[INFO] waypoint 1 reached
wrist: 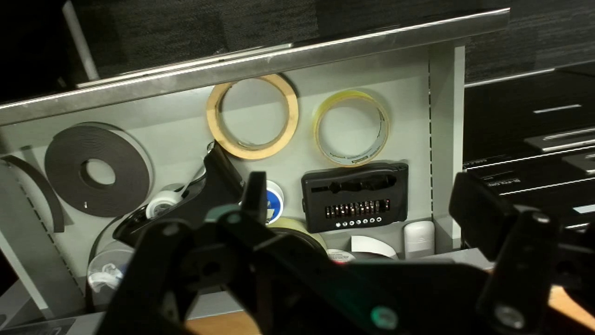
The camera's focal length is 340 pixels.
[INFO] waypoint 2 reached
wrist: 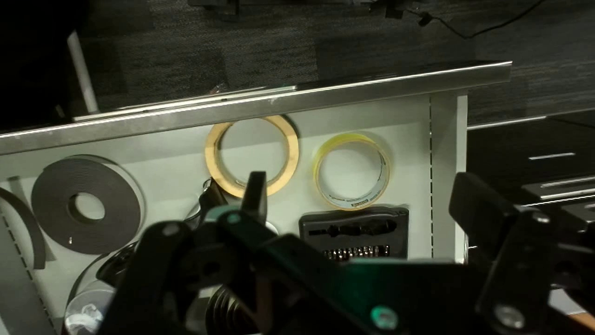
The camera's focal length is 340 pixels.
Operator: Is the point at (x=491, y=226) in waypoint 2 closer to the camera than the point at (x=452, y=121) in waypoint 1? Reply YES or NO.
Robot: YES
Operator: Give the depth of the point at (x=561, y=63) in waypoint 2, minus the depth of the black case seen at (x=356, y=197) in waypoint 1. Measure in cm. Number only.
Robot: 71.9
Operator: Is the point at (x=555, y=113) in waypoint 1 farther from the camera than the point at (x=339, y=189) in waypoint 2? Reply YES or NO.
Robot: YES
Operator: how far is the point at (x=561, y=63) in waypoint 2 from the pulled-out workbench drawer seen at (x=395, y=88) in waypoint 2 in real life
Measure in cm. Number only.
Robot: 118.7
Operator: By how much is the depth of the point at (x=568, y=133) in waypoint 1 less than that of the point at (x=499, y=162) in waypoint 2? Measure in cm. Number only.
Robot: 15.7
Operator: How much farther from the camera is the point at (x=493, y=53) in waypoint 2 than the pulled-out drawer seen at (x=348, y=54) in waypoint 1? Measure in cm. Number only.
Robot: 80.5
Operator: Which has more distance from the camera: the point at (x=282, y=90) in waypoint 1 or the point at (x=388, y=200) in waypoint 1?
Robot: point at (x=388, y=200) in waypoint 1
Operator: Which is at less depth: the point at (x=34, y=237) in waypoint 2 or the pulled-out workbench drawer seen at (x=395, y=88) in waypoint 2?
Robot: pulled-out workbench drawer seen at (x=395, y=88) in waypoint 2
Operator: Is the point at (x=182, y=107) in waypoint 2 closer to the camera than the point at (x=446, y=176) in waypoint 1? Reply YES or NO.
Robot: YES
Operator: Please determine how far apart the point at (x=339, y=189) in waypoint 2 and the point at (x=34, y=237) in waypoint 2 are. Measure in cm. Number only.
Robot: 35.0
